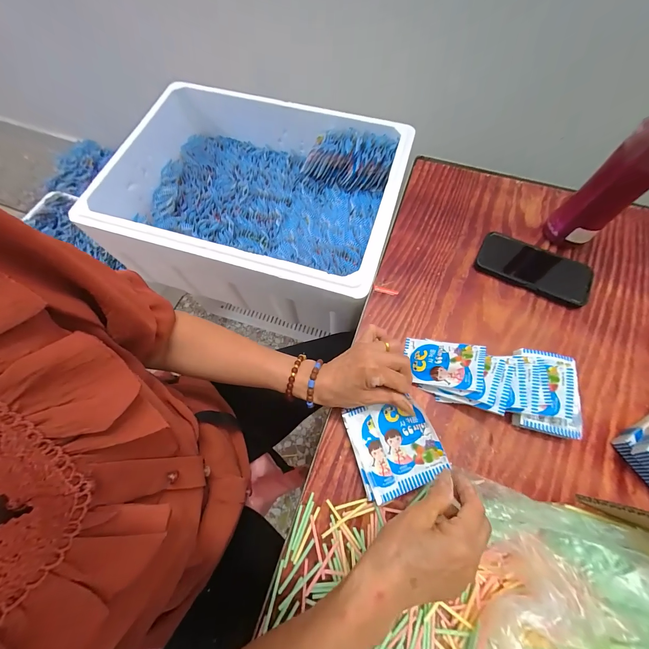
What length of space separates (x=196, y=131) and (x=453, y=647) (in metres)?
1.03

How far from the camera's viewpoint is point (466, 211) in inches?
20.65

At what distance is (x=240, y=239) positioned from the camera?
63.8 centimetres

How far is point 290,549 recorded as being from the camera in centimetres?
33.3

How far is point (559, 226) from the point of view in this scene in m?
0.47

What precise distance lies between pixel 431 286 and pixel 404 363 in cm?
17.4

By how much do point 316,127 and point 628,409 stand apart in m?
0.73

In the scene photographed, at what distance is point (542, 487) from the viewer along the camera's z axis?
0.35 meters

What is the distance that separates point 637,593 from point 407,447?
212 mm

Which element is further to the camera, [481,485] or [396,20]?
[396,20]

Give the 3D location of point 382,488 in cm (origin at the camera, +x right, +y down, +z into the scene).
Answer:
(6.7, 19.0, 33.5)

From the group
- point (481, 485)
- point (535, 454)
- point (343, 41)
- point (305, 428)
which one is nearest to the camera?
point (481, 485)

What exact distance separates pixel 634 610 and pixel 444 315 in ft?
1.10

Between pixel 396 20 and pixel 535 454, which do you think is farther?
pixel 396 20

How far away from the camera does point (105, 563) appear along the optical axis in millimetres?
175

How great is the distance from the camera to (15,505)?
148 millimetres

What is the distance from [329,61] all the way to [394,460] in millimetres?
665

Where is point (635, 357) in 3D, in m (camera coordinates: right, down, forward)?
(0.446, 0.047, 0.413)

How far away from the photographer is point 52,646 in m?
0.15

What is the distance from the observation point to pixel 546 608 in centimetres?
25.1

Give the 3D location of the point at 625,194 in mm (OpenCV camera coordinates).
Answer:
(411, -178, 394)

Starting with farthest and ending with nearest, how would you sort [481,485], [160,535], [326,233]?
1. [326,233]
2. [481,485]
3. [160,535]
